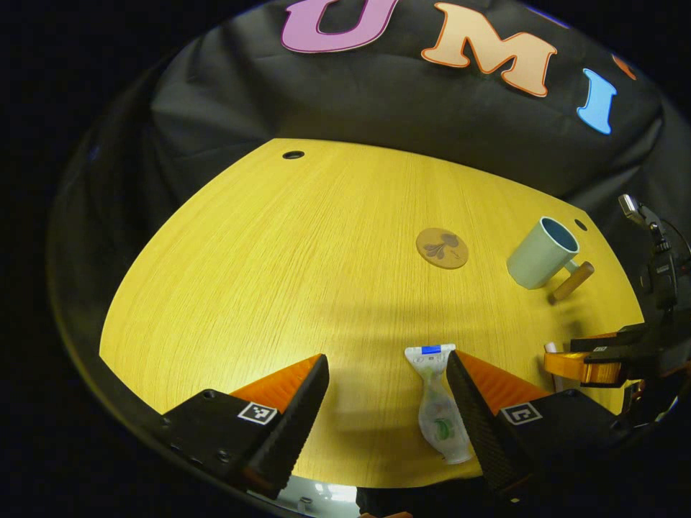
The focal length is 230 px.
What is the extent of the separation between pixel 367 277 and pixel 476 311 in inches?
5.58

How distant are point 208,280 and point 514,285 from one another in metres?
0.416

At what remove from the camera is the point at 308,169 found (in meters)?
0.452

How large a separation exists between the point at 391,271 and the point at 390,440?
8.46 inches

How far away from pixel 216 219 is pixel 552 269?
0.506m

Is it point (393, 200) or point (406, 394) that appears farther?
point (393, 200)

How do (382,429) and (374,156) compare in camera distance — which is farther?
(374,156)

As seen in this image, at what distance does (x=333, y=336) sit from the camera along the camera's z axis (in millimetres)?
216

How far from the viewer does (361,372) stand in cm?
19.1

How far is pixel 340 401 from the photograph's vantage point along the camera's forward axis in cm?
17.1

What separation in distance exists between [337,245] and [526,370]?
0.987 feet

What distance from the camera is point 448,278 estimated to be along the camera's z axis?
0.270 m

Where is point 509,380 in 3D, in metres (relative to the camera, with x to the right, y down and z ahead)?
(0.081, 0.072, 0.080)

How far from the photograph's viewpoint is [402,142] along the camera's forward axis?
0.554m

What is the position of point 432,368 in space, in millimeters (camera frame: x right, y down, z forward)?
(76, 115, 178)

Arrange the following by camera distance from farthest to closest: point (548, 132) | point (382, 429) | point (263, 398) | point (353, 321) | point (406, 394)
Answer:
point (548, 132) → point (353, 321) → point (406, 394) → point (382, 429) → point (263, 398)

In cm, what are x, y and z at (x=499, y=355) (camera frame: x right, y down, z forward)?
(16.9, 12.5, 19.5)

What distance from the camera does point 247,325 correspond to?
220 millimetres

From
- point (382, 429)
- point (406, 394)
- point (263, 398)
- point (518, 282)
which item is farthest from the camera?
point (518, 282)

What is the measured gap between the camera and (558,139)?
0.351 meters

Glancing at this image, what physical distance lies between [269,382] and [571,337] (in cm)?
38.3

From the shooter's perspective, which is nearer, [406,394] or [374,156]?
[406,394]

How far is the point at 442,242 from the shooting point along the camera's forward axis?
0.311m
